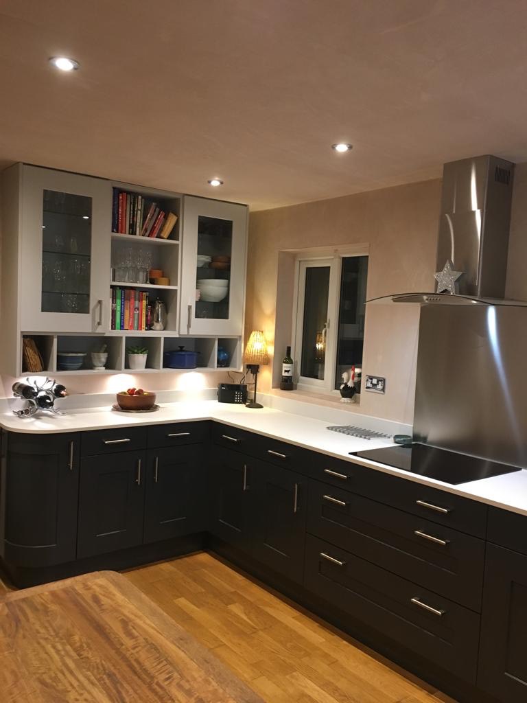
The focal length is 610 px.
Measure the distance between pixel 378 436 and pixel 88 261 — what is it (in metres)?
2.02

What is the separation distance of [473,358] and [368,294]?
84 centimetres

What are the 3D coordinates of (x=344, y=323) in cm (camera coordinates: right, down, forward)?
(56, -20, 416)

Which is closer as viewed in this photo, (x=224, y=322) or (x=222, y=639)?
(x=222, y=639)

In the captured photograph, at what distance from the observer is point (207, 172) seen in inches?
134

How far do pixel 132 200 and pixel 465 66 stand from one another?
8.31 feet

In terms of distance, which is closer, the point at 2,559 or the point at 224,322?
the point at 2,559

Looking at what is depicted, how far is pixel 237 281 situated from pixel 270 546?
74.1 inches

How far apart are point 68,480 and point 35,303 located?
1.03 meters

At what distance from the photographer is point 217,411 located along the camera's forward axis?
13.6 ft

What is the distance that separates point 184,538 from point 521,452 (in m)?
2.16

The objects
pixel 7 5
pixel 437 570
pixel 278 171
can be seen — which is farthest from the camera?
pixel 278 171

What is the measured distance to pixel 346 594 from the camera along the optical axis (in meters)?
2.98

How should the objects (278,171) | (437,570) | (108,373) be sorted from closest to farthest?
(437,570) < (278,171) < (108,373)

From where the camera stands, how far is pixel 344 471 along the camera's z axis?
2.98 meters

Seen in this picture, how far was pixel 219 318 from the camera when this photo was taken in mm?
4359

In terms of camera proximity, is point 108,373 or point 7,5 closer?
point 7,5

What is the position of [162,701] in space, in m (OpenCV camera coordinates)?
(-0.19, 0.65, 1.12)

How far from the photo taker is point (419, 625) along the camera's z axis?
2.63m

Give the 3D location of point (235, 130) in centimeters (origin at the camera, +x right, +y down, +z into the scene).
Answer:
(-12, -94, 258)

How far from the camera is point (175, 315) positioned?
4.17 meters

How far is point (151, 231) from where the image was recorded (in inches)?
159

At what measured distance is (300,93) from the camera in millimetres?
2131
